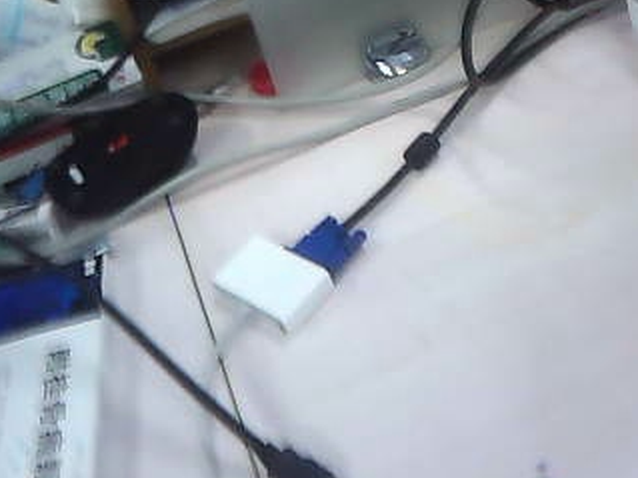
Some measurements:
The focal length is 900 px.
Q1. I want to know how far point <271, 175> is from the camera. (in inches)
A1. 23

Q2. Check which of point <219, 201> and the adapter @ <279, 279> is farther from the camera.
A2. point <219, 201>

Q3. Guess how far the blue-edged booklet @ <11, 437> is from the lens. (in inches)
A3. 18

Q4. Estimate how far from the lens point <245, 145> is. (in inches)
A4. 25

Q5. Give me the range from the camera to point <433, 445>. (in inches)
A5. 17

